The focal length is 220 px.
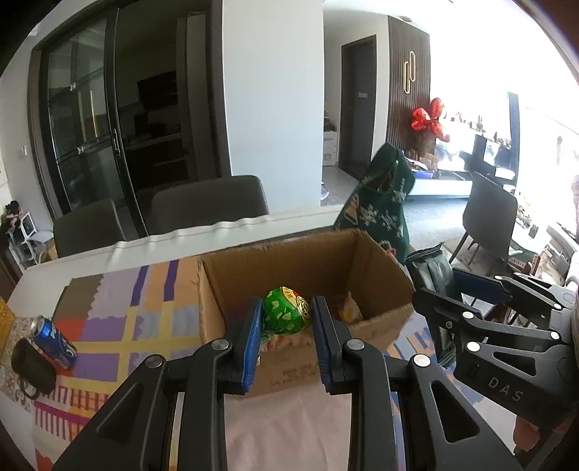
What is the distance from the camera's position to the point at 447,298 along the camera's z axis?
11.4cm

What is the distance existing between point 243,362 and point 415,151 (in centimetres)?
290.5

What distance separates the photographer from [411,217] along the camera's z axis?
6.970 feet

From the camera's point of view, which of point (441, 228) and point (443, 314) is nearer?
point (443, 314)

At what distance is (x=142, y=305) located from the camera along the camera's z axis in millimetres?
386

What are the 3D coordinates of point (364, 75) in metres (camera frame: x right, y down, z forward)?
(1.087, -2.393, 2.292)

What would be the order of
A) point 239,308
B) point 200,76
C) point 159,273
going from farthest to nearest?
point 200,76 > point 159,273 > point 239,308

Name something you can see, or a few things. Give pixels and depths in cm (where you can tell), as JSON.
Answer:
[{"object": "blue can", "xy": [54, 341]}, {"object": "open cardboard box", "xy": [308, 261], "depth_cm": 32.4}, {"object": "patterned mat", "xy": [119, 322], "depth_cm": 34.3}, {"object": "green foil snack", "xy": [286, 313], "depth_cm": 11.3}]

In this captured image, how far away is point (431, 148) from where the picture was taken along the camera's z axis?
2.14m

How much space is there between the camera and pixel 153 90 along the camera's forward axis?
224.4 cm

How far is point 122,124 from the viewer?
2.40 m

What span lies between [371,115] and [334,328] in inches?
127.26

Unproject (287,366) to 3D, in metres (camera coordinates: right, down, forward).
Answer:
(0.001, 0.120, 0.201)

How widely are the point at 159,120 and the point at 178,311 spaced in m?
3.47

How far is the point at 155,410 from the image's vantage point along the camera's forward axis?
4.5 centimetres

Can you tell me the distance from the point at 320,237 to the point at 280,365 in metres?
0.18

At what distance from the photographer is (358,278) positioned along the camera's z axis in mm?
349

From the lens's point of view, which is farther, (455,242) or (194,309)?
(455,242)
